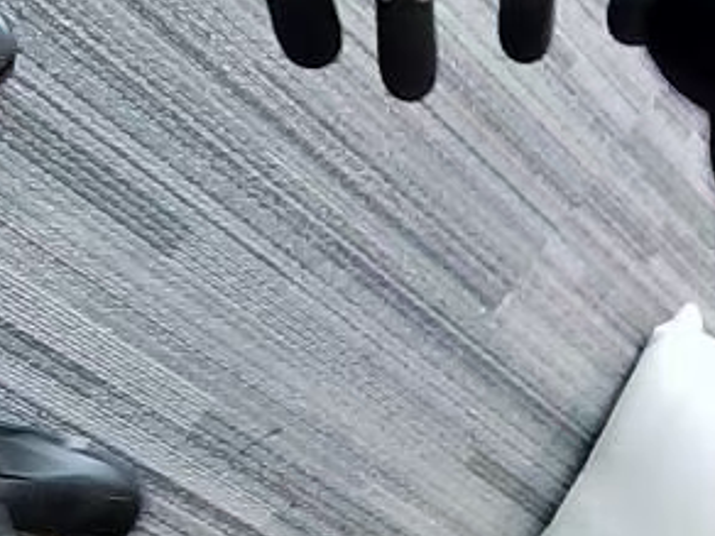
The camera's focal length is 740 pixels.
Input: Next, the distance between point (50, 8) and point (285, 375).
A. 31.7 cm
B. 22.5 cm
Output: A
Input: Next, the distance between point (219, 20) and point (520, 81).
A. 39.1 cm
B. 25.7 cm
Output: B
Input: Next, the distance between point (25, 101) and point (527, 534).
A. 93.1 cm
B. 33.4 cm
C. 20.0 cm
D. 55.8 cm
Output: D
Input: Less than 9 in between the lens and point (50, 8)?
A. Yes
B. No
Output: B
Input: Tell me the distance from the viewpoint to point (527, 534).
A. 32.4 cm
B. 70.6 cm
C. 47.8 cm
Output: B
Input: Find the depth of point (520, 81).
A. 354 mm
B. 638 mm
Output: B
